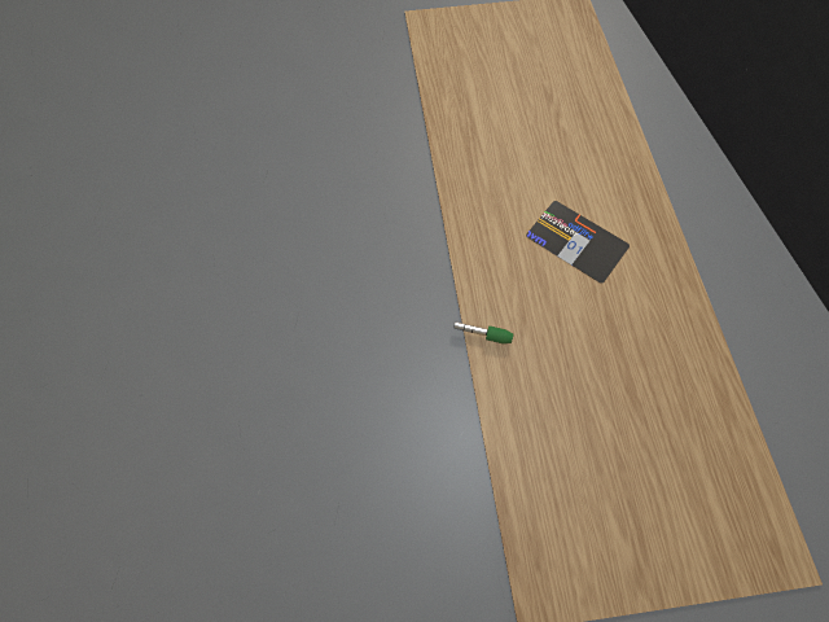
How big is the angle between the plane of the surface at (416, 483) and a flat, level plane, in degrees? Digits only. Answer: 0
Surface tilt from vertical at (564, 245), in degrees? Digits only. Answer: 90
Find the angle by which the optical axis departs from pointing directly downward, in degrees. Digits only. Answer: 25
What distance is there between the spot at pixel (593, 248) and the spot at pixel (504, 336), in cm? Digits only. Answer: 13.4
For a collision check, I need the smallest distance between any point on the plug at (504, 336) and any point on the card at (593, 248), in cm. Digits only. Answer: 9.5
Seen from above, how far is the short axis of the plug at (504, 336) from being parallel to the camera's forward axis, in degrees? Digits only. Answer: 14
